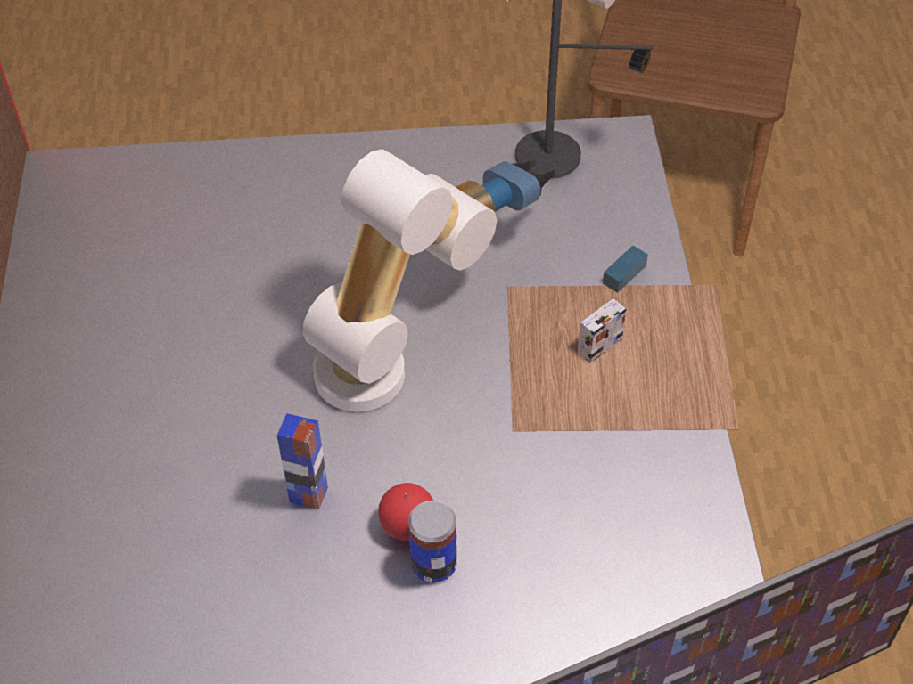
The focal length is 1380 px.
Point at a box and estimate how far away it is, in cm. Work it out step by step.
Pixel: (302, 460)
Opposite edges: (281, 464), (323, 458)
Span in pixels = sqrt((323 - 281)**2 + (464 - 458)**2) = 42 px
Physical span ~ 5.9 cm
Distance from the camera = focal length * physical span / span in pixels = 1380 * 5.9 / 42 = 193.9 cm
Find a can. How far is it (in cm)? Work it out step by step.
Pixel: (432, 541)
Opposite edges: (410, 542), (456, 541)
Span in pixels = sqrt((456 - 410)**2 + (542 - 541)**2) = 46 px
Physical span ~ 6.2 cm
Distance from the camera = focal length * physical span / span in pixels = 1380 * 6.2 / 46 = 186.0 cm
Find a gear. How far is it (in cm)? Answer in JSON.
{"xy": [639, 61], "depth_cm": 221.7}
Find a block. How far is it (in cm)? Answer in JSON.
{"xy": [625, 269], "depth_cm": 229.4}
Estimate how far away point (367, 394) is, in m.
2.13
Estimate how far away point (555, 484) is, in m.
2.06
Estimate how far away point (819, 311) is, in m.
3.24
